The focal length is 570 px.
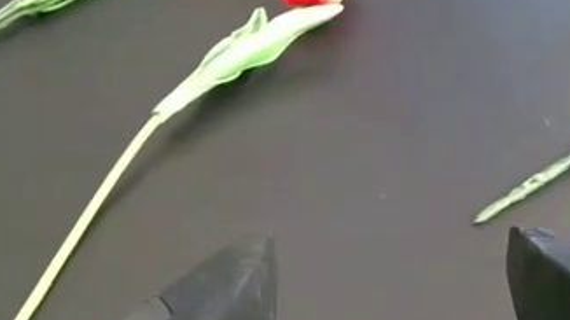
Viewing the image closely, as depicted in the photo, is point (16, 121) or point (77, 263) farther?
point (16, 121)

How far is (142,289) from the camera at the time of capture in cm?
23.5

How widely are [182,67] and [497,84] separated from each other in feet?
0.542

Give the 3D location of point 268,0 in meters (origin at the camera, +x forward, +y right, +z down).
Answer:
(0.337, -0.009, -0.094)

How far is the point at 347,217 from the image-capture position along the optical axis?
24.2 centimetres

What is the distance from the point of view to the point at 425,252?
0.226 meters

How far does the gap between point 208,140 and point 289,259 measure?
0.077 metres

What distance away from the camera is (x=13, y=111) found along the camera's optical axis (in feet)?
1.011

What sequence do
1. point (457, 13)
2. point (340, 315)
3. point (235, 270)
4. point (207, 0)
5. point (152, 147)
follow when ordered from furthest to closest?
point (207, 0) → point (457, 13) → point (152, 147) → point (340, 315) → point (235, 270)

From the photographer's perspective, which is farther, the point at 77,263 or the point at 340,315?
the point at 77,263

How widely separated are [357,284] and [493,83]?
0.419 ft

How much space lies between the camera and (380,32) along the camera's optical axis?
0.309 meters

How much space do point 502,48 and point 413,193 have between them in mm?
106

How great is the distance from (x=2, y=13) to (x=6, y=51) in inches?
0.98

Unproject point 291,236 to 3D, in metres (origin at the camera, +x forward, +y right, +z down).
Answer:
(0.240, 0.003, 0.032)

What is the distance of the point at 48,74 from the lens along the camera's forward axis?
1.056ft

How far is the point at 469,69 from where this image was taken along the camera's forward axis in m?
0.283

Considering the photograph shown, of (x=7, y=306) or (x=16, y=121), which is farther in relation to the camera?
(x=16, y=121)

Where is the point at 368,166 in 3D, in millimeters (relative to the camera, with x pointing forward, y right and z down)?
(256, 38, 3)

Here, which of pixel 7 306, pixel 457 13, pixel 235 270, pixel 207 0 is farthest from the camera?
pixel 207 0

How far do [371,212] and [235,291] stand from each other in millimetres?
170

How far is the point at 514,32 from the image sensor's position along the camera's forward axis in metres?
0.296

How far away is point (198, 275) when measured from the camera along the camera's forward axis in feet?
0.274
